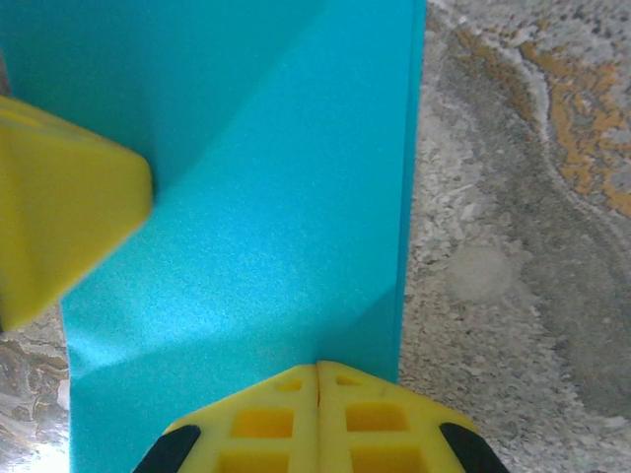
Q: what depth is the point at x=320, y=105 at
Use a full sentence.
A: Measured from the camera, the point at x=320, y=105 is 7.4 cm away.
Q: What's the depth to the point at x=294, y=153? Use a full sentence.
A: Along the camera's viewing axis, the point at x=294, y=153 is 7.9 cm out.
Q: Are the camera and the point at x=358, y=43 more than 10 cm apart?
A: no
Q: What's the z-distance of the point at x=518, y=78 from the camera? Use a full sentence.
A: The distance between the lens and the point at x=518, y=78 is 6.5 cm.
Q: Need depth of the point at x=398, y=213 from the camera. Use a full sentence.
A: Measured from the camera, the point at x=398, y=213 is 7.7 cm away.
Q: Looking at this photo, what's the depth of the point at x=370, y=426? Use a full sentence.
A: By my estimate, the point at x=370, y=426 is 7.3 cm from the camera.
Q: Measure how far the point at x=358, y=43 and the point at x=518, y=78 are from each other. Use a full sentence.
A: The estimated distance from the point at x=518, y=78 to the point at x=358, y=43 is 2.8 cm.
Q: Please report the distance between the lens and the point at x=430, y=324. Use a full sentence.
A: From the lens, the point at x=430, y=324 is about 8.1 cm away.
